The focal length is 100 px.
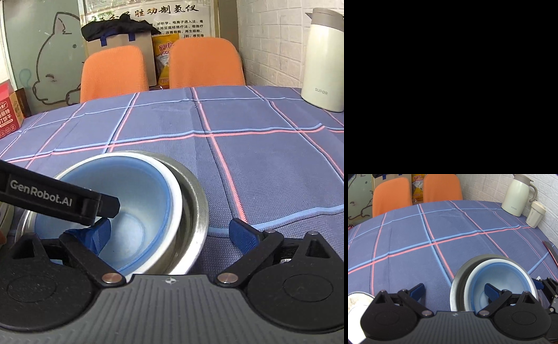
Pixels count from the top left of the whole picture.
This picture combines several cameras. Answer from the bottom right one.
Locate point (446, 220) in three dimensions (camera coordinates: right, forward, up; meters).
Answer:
(-0.031, 0.288, 0.128)

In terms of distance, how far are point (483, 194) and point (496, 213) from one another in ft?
1.62

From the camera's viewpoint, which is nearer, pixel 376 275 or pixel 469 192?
pixel 376 275

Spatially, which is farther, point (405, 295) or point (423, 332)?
point (405, 295)

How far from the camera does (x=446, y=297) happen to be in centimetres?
14.8

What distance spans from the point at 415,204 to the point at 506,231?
38.24 inches

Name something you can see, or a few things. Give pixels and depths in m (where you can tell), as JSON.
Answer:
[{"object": "white plate", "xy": [355, 302]}, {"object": "phone", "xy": [551, 252]}, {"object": "blue bowl", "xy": [503, 278], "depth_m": 0.142}, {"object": "lidded cup", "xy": [535, 216]}, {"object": "steel bowl", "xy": [459, 282], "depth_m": 0.120}, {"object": "cream jug", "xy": [517, 195], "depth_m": 0.345}]

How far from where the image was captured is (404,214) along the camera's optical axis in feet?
0.99

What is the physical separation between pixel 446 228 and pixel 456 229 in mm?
28

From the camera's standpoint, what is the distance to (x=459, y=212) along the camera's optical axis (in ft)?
1.11

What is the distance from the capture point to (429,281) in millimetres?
162

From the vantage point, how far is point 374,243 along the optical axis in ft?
0.65

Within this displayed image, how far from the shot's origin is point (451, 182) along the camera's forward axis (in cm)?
68.5

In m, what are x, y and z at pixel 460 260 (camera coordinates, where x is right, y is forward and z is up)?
(0.009, 0.199, 0.002)

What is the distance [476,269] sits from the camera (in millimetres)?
124

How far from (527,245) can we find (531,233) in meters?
0.14

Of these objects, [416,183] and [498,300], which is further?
[416,183]

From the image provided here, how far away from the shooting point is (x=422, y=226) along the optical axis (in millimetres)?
255
